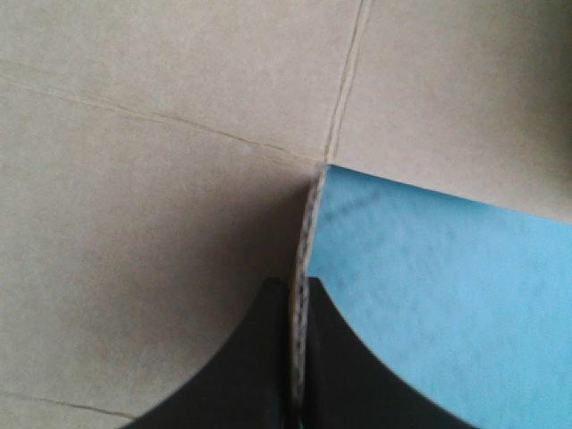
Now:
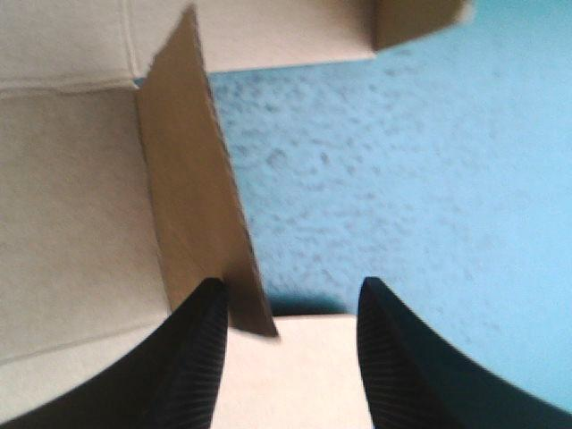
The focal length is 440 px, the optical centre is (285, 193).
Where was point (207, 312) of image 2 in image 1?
on the gripper
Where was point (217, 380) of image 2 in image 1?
on the gripper
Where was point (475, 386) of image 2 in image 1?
on the gripper
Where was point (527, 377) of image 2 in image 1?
out of view
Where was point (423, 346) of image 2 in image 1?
on the gripper
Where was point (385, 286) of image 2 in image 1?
on the gripper
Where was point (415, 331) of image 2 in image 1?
on the gripper
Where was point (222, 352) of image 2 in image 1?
on the gripper
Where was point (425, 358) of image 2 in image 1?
on the gripper
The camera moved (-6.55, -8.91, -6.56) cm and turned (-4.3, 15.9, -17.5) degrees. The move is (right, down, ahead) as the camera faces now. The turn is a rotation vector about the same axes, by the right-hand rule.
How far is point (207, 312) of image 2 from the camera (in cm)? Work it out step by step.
Same point in image 1: it moves with the camera, so can't triangulate
Depth ≈ 9.8 cm
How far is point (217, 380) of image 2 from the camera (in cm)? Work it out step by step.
Same point in image 1: it moves with the camera, so can't triangulate
Depth ≈ 10.8 cm
